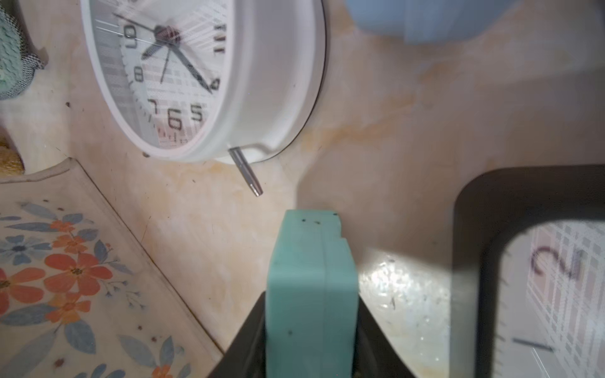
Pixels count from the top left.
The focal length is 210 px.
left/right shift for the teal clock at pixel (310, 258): Right: 0.002 m.
